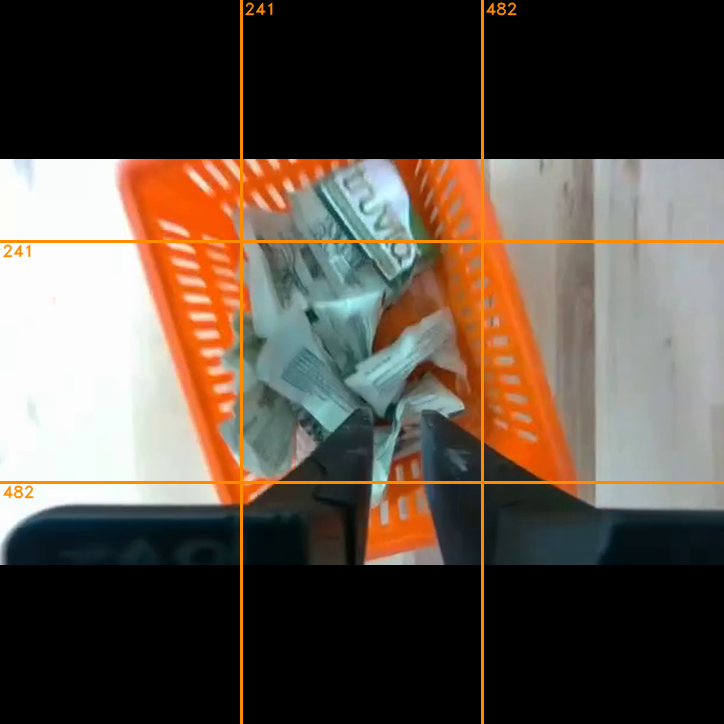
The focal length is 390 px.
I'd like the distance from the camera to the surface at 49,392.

0.196 metres

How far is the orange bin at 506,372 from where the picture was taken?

0.132 metres

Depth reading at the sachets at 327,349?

0.144 metres

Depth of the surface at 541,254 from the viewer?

0.166 metres

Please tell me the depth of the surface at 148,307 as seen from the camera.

0.188 metres

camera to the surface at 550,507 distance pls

0.058 metres

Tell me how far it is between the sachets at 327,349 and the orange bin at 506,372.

0.064 metres

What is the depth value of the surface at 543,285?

0.166 metres

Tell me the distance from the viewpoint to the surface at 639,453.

0.165 metres

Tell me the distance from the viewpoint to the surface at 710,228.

0.158 metres

